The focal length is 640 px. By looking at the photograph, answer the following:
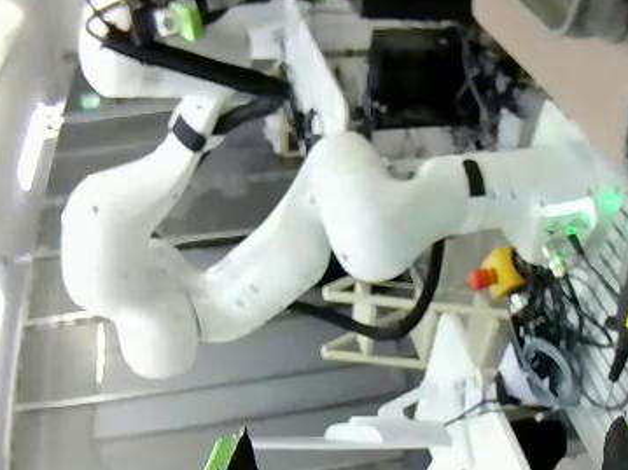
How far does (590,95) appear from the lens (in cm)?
63.0

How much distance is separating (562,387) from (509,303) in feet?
0.686

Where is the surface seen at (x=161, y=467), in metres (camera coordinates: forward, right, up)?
(2.774, -0.726, -1.062)

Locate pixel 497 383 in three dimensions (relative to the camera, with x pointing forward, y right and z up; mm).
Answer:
(1139, 342, -278)

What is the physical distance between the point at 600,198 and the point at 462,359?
435mm

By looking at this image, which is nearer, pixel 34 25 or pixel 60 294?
pixel 60 294

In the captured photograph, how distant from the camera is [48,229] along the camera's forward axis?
417.8cm

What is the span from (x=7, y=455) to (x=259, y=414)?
127.4cm

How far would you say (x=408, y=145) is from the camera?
3.337 meters

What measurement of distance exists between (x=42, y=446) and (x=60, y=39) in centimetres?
462.5

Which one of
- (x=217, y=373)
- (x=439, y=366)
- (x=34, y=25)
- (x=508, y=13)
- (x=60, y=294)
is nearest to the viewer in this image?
(x=508, y=13)

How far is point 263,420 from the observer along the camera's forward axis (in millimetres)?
3026

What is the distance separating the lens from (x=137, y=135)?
5.207 meters

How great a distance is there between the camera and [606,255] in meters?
0.821

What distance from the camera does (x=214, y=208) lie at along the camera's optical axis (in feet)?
13.395

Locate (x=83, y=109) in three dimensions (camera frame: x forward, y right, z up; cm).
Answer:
(561.6, -215.7, 117.9)

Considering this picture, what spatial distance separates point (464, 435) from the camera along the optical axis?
1.115 m

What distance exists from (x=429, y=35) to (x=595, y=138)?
239.7 cm

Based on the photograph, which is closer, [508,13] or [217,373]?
[508,13]

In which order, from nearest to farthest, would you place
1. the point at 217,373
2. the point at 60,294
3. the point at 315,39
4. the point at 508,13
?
the point at 508,13
the point at 315,39
the point at 217,373
the point at 60,294

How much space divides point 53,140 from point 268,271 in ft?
15.777

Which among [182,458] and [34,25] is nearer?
[182,458]

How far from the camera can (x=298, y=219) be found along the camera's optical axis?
827 mm
